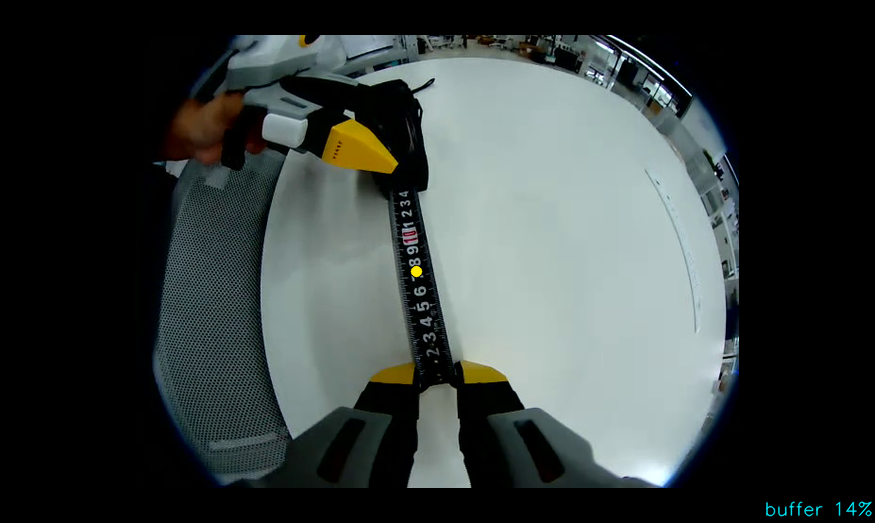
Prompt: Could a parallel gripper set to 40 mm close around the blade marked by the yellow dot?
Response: Yes

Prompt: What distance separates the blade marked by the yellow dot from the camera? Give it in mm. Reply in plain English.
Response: Estimated at 128 mm.

